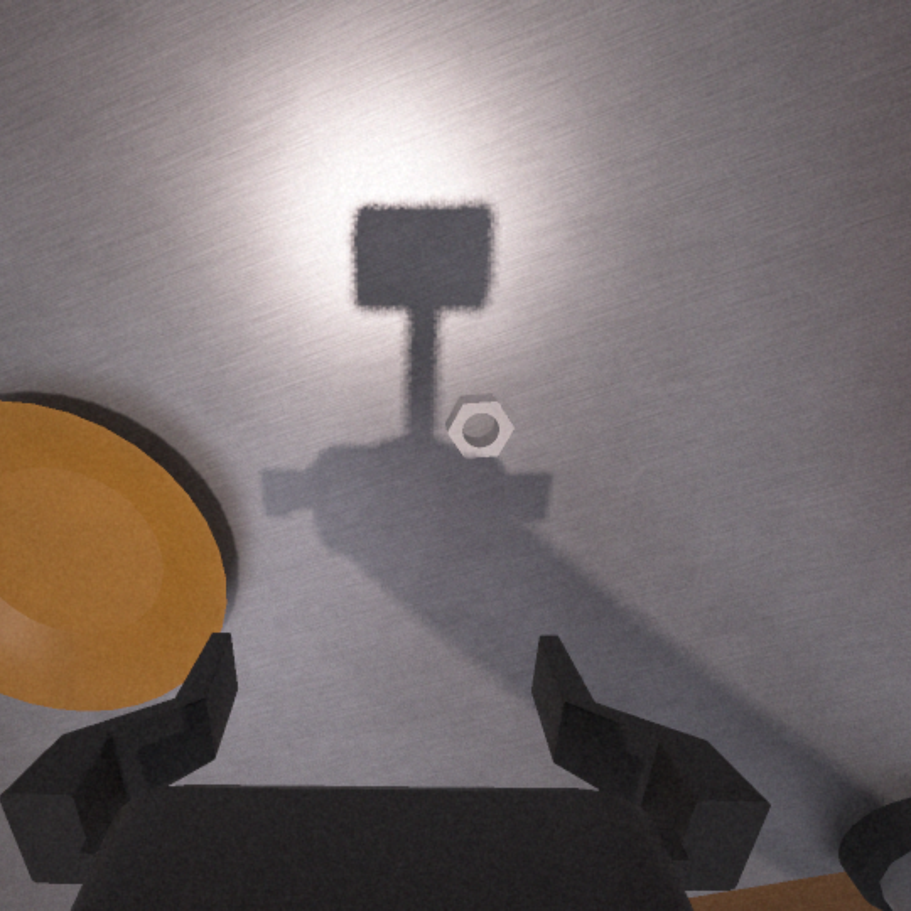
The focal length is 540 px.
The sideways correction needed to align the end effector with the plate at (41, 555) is 18.0 cm left.
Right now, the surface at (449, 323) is 15.0 cm from the gripper tips.
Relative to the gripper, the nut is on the right.
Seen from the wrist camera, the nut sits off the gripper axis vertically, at 1.2 cm up.
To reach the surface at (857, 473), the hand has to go right.
